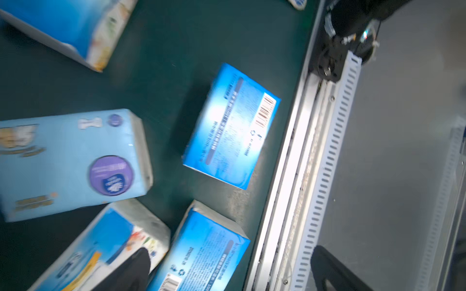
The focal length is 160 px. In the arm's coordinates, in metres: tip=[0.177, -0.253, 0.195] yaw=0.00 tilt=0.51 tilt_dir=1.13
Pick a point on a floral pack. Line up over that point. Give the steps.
Floral pack: pixel (110, 234)
Where the gripper would land: (205, 183)
Gap right in the image ≈ -0.110 m
Gap up in the image ≈ -0.034 m
Image right, in the arm's axes = (cos(yaw), sin(yaw)) = (cos(0.00), sin(0.00)) = (1.000, 0.000)
Image up, in the arm's axes = (-sin(yaw), cos(yaw)) = (0.000, 1.000)
Move = gap right × image right + gap up × image up = -0.110 × (1.000, 0.000) + (-0.034) × (0.000, 1.000) = (-0.110, -0.034) m
Target = tip + move = (0.177, -0.253) + (-0.110, -0.034) = (0.067, -0.287) m
Distance to move = √((-0.110)² + (-0.034)²) = 0.115 m
Lined up already (within 0.02 m)? 0.115 ≥ 0.02, so no
